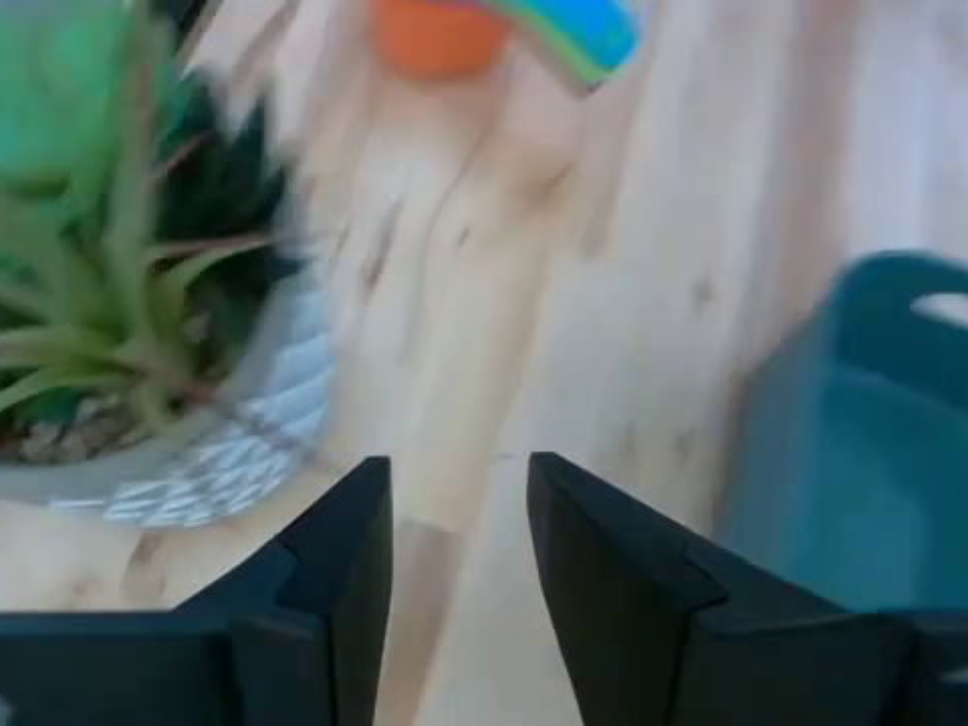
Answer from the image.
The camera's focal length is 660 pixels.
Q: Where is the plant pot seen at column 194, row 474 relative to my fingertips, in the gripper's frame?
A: Left by 6.9 cm; down by 3.8 cm; forward by 7.0 cm
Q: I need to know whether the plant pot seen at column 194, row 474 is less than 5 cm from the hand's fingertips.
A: No
